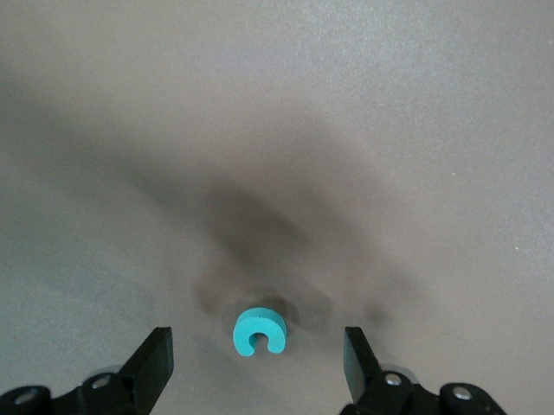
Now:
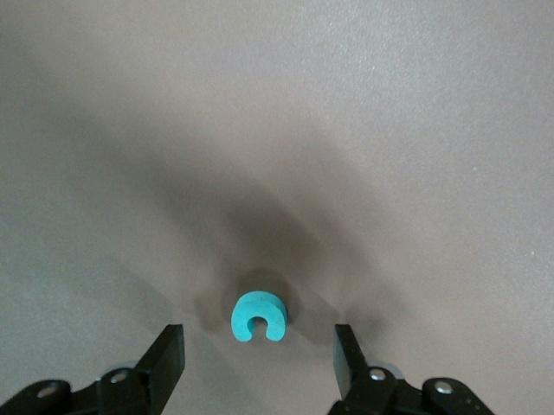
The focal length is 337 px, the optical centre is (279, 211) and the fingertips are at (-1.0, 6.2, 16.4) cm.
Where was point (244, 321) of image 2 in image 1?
[245, 337]
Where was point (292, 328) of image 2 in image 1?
[297, 331]
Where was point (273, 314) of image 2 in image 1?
[272, 329]
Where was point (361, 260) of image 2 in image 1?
[366, 251]
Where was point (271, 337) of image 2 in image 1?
[273, 350]
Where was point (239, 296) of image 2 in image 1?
[238, 311]
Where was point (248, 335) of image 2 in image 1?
[251, 350]
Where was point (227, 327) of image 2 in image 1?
[228, 333]
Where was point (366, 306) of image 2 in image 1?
[375, 301]
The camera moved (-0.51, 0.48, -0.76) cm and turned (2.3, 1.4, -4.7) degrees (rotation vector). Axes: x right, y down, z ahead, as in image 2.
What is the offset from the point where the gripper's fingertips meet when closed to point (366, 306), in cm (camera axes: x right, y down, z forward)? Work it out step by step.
Same point in image 1: (375, 301)
Lens distortion: small
Corrected for the turn = (375, 301) rotated by (-2.3, -1.4, 4.7) degrees = (359, 322)
Disparity in y = 322 - 306 = 16 px
Pixels from centre = 322 - 211 = 111 px
Depth = (focal length * move down - pixels from centre * move ahead) / disparity = (337 * 0.48 - 111 * (-0.76)) / 16 = (161.76 - (-84.36)) / 16 = 246.12 / 16 = 15.4 cm
Right of the camera = (x - centre x) * depth / focal length = (366 - 279) * 15.4 / 337 = 4.0 cm
Down from the camera = (y - centre y) * depth / focal length = (306 - 211) * 15.4 / 337 = 4.3 cm
From the fingertips = (right, down, depth) - fingertips = (4.0, 4.3, 15.4) - (-1.0, 6.2, 16.4) = (5.0, -1.9, -1.0) cm
Between the fingers? no
